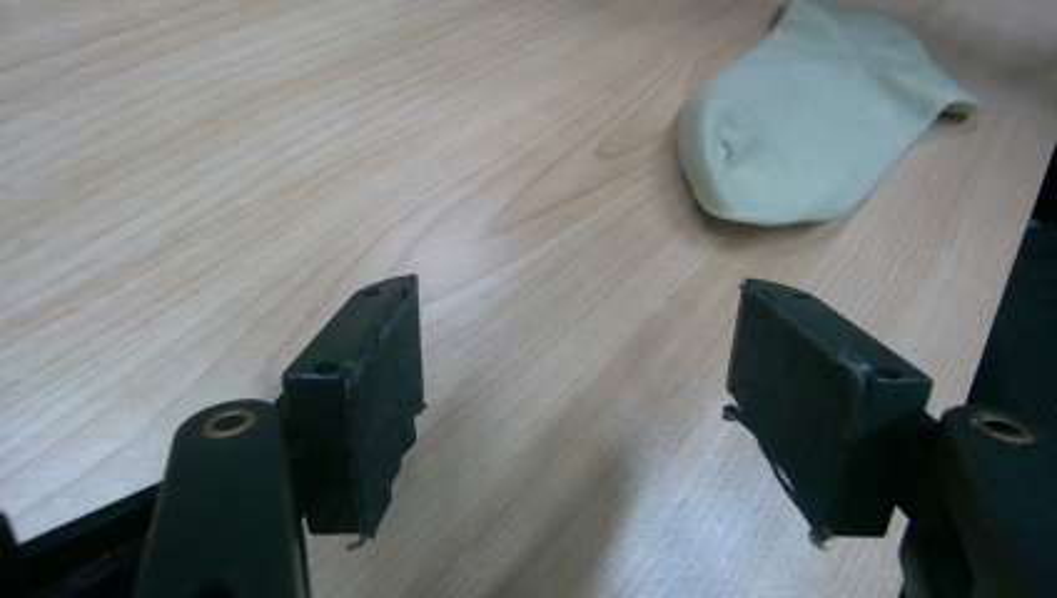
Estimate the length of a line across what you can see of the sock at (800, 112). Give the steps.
Actual span ≈ 7.2 cm
Edges: (745, 55), (871, 186)
Apparent span = √((871 − 745)² + (186 − 55)²) = 182 px
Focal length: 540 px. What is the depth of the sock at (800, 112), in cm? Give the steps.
Depth = focal length × actual span / apparent span = 540 × 7.2 / 182 = 21.4 cm
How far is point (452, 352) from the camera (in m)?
0.12
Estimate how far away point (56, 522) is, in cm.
9.2
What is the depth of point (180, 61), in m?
0.16
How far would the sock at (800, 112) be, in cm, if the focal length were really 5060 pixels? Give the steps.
Depth = focal length × actual span / apparent span = 5060 × 7.2 / 182 = 200.2 cm
